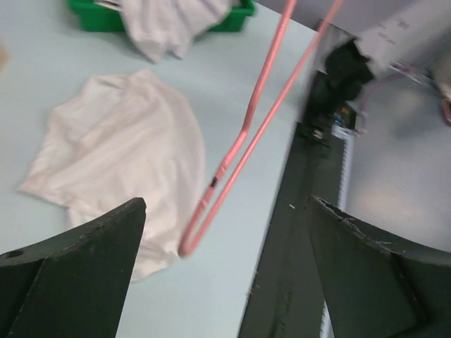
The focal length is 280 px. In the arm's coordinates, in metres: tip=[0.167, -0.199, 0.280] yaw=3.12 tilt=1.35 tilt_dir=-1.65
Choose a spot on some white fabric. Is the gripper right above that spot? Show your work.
White fabric: at (124, 141)
Spot straight below the gripper: (180, 268)
Error right in the picture: about -0.102 m
Error up in the picture: about 0.184 m
Picture right, in the arm's axes = (cos(yaw), sin(yaw)) = (cos(3.12), sin(3.12)) = (-1.000, 0.022)
Picture up, in the arm's axes = (-sin(yaw), cos(yaw)) = (-0.022, -1.000)
Move = error right * picture right + error up * picture up = -0.102 * (-1.000, 0.022) + 0.184 * (-0.022, -1.000) = (0.098, -0.186) m
New position = tip + move = (0.167, -0.199) + (0.098, -0.186) = (0.265, -0.385) m
Distance to move = sqrt(0.098^2 + (-0.186)^2) = 0.210 m
Lined up (within 0.02 m)? 0.210 >= 0.02, so no
